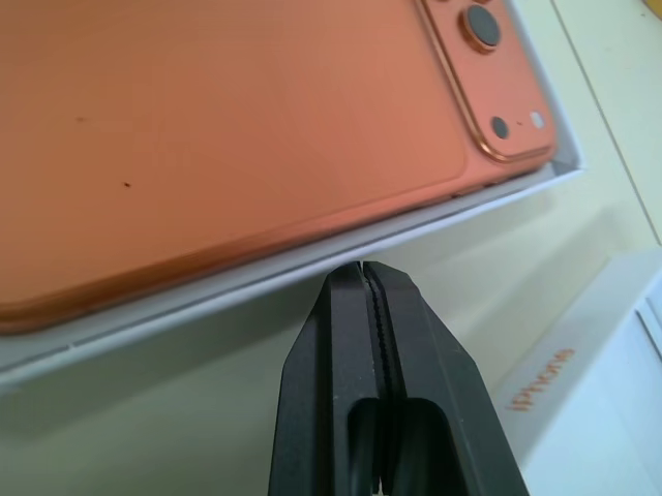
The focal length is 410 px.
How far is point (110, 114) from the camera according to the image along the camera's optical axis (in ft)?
0.241

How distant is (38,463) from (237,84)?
82 mm

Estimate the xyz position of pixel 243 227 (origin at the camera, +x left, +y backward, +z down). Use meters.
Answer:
(0.015, -0.077, -0.004)

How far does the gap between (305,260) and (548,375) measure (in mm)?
90

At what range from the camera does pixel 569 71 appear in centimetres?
20.6

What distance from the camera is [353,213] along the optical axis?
3.46 inches

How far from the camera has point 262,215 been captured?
3.12 inches

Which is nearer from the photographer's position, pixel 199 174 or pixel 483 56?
pixel 199 174

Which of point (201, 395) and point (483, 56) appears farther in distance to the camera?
point (483, 56)

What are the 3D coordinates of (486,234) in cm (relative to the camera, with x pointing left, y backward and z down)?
(-5.7, -14.4, -0.5)

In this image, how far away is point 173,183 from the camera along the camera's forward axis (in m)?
0.074

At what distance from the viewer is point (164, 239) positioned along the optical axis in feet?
0.233

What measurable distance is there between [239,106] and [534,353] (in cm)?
12.1

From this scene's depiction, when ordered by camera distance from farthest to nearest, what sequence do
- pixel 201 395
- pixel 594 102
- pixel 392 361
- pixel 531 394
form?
pixel 594 102, pixel 531 394, pixel 201 395, pixel 392 361

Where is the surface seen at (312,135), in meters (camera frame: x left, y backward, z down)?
(0.003, -0.090, -0.025)

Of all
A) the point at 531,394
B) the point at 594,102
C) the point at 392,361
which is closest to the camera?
the point at 392,361

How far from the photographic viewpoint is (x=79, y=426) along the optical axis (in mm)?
78

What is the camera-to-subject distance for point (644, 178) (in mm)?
217

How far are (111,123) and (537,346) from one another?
0.142m

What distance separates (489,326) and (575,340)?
0.031m

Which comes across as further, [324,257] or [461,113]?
[461,113]

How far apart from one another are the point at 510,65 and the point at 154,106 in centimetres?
10.9

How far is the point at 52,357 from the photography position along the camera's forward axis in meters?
0.065
